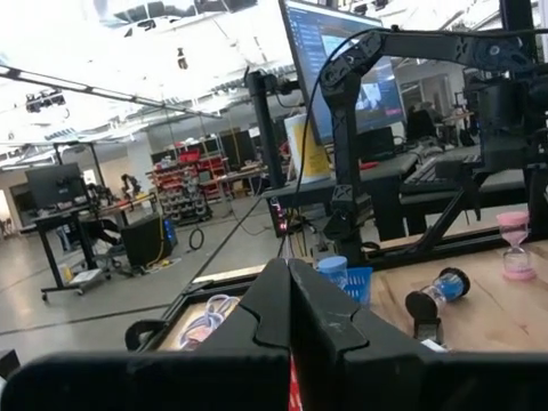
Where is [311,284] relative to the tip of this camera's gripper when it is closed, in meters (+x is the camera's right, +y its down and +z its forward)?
(0.004, -0.002, -0.023)

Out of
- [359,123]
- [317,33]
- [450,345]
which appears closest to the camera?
[450,345]

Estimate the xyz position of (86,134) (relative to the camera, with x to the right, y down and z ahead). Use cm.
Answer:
(-269.8, -102.3, 516.8)

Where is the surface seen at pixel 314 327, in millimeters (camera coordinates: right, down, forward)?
(8, 25, 75)

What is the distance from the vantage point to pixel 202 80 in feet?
16.732

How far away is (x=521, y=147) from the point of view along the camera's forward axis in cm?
51.1

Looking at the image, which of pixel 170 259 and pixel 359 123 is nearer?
pixel 359 123

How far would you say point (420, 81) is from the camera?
4763mm

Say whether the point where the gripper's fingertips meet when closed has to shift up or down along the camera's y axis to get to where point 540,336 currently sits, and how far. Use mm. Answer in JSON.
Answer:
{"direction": "down", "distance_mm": 134}

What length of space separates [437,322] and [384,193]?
0.591 m

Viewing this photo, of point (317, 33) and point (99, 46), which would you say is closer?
point (317, 33)

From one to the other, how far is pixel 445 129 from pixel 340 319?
525.0cm

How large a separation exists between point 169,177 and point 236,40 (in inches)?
83.10

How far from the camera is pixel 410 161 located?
1.166 m

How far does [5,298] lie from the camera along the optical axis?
14.464 ft

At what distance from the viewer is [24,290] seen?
4.584 metres

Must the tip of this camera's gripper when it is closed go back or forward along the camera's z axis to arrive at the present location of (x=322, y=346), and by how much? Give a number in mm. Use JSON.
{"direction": "back", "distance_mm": 39}

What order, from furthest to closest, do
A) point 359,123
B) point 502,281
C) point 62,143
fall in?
point 62,143 → point 359,123 → point 502,281

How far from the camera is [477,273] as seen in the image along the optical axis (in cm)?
63.8

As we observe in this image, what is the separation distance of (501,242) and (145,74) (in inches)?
198.73

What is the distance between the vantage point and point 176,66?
500.1 cm

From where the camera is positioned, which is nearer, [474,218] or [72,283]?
[474,218]

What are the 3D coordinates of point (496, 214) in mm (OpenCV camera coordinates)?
(558, 22, 952)

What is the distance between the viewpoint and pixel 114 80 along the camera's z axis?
15.684 ft

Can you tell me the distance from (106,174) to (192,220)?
1.420m

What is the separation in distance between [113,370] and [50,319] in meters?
4.122

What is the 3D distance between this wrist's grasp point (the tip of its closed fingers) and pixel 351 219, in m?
0.626
